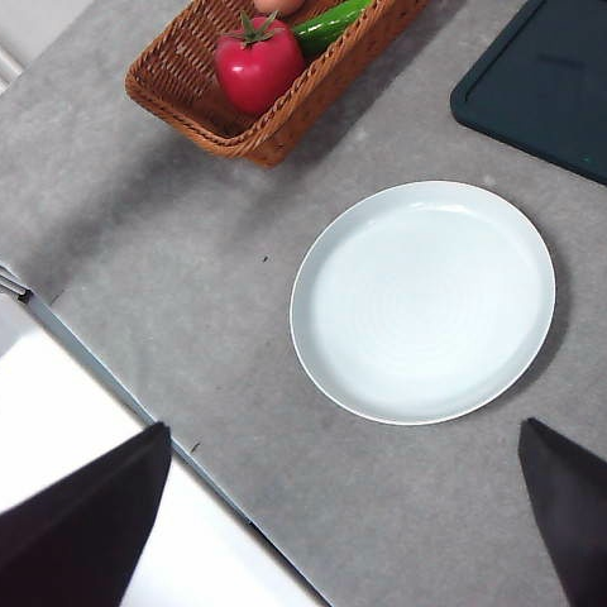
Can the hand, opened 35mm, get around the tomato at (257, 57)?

No.

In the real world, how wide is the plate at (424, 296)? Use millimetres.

Approximately 183mm.

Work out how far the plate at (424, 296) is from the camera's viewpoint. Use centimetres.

Approximately 40.7cm.

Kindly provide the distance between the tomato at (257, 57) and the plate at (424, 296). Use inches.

Approximately 9.2in.

